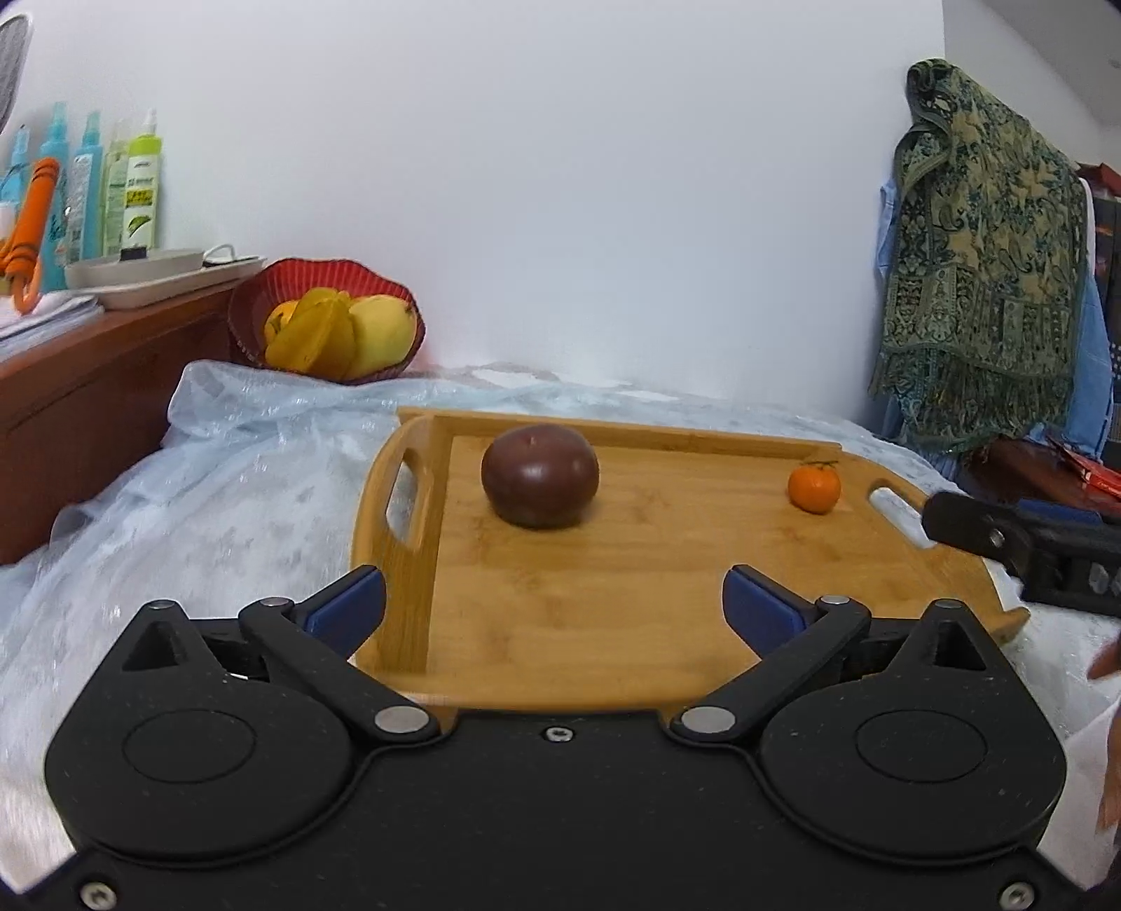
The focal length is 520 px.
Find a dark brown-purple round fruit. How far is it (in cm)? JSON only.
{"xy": [543, 469], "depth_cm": 27.7}
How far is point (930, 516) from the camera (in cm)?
15.8
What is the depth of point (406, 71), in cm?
53.9
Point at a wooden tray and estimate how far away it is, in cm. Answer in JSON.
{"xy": [604, 612], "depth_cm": 23.3}
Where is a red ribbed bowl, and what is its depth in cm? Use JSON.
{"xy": [286, 279], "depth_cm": 55.2}
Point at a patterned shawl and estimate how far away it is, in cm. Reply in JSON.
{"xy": [986, 276], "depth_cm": 61.9}
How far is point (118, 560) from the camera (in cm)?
20.9
